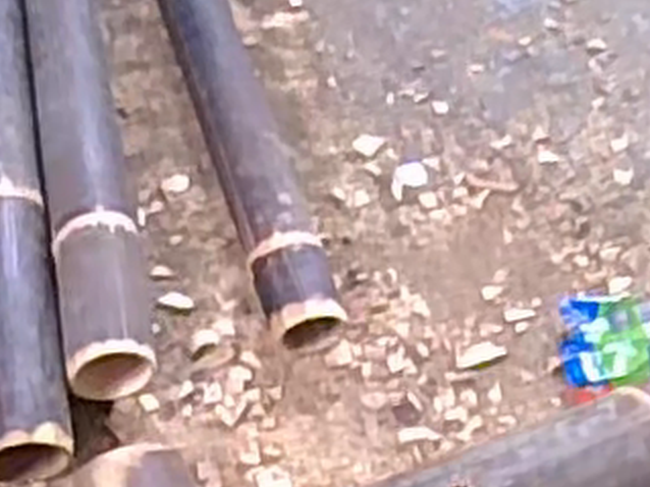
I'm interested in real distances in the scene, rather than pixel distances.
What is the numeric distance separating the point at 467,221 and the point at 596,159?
0.405 ft

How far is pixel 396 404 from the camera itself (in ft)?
2.71

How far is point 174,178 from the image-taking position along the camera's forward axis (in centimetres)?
94.0

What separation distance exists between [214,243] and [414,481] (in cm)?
31.4

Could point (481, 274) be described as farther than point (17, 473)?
Yes

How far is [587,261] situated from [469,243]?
90 millimetres

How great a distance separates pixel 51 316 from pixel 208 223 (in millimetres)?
155

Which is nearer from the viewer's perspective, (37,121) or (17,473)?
(17,473)

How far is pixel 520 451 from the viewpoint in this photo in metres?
0.66

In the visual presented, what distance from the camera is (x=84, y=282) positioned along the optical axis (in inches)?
32.32

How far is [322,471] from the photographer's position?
2.611 ft

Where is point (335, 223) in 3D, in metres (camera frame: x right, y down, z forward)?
(0.008, -0.016, 0.923)

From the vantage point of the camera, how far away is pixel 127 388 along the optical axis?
80.0 centimetres

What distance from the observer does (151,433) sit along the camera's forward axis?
0.81 meters

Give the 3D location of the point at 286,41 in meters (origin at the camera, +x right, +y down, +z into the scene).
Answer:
(-0.034, -0.176, 1.040)

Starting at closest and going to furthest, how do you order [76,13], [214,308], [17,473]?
[17,473], [214,308], [76,13]

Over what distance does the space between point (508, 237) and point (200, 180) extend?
0.798 ft

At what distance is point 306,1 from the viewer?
3.506ft

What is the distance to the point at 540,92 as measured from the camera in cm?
99.7

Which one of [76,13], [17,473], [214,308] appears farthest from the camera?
[76,13]

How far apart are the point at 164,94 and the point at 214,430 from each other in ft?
1.01

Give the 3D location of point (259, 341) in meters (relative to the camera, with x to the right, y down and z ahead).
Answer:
(-0.045, 0.068, 0.852)
